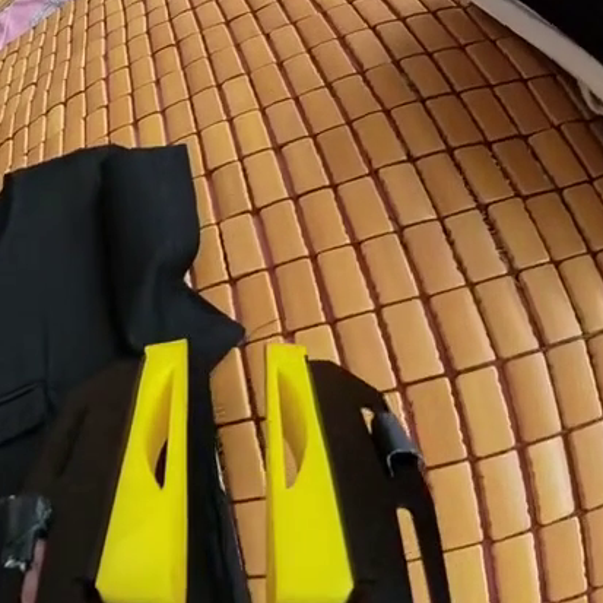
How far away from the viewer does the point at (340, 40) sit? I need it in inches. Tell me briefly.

Along the camera's viewing axis, the point at (340, 40) is 11.8in out.

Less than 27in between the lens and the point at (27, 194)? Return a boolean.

True

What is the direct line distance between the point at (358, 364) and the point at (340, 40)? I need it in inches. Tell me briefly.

The 3D distance between the point at (358, 364) and the point at (340, 40) comes to 10.0in.

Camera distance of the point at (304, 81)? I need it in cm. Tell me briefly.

The distance between the lens and the point at (304, 81) is 29.3cm.

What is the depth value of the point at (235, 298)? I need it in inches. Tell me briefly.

The point at (235, 298) lies at roughly 9.8in from the camera.

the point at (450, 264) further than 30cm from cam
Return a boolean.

False

